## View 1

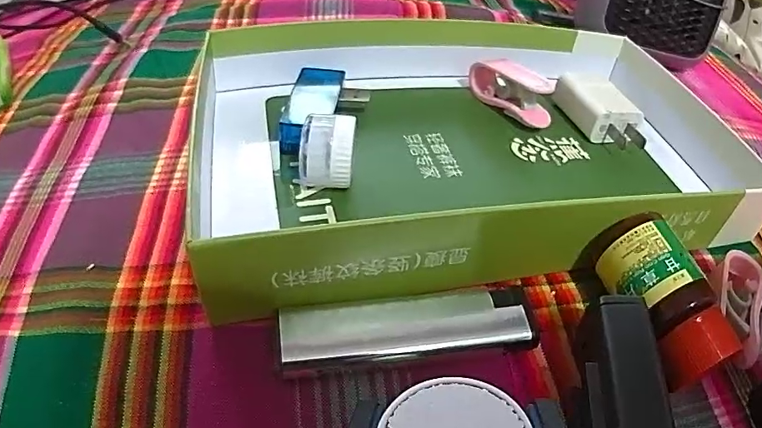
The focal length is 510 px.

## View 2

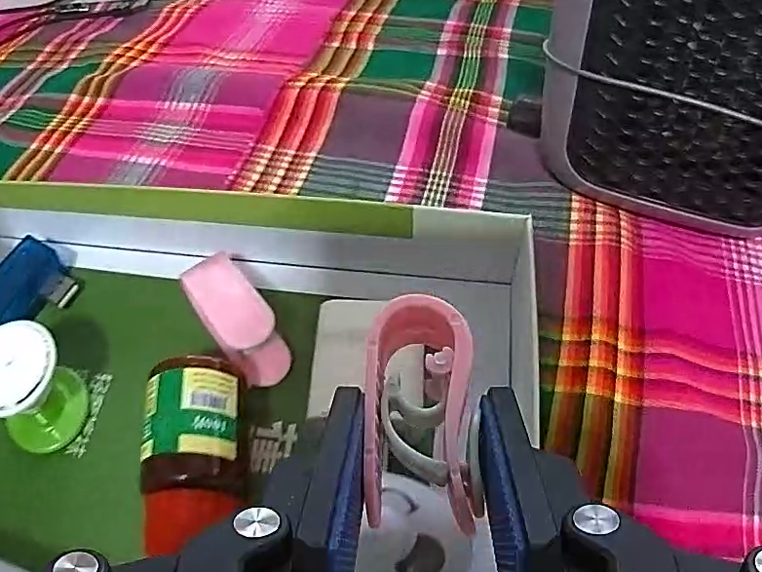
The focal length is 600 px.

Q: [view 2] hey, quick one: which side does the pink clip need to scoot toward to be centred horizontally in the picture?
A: right
